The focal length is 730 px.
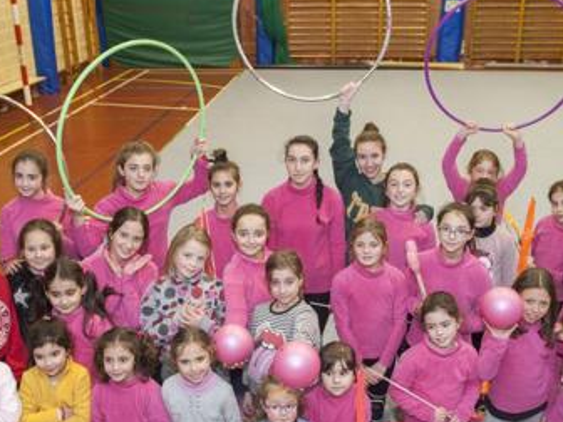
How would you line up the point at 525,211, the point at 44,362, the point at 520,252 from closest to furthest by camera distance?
the point at 44,362 → the point at 520,252 → the point at 525,211

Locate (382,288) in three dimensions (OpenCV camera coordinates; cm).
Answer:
(48, 37, 341)

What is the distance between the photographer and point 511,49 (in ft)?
48.8

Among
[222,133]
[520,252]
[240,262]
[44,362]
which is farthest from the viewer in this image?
[222,133]

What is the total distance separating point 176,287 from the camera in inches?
135

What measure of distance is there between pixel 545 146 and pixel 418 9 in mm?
6547

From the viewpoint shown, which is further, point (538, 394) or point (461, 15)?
point (461, 15)

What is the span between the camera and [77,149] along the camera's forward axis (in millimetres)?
9545

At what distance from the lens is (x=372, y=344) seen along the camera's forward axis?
3519 millimetres

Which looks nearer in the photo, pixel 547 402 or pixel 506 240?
pixel 547 402

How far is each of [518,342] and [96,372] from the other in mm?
1833

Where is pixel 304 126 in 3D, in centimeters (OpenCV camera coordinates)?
(32, -119, 1037)

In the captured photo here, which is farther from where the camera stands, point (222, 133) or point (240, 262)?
point (222, 133)

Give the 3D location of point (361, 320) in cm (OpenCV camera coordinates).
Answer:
(38, 53, 348)

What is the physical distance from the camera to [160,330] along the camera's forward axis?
3.36 meters

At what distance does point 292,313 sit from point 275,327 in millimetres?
97

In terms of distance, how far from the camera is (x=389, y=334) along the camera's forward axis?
11.5 feet

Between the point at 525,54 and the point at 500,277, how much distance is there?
12063 millimetres

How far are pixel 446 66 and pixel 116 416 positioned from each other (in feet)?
42.0

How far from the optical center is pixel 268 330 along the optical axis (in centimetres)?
324

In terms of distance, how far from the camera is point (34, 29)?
1265 cm

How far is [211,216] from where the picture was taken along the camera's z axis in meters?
4.09

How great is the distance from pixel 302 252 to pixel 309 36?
11910 millimetres
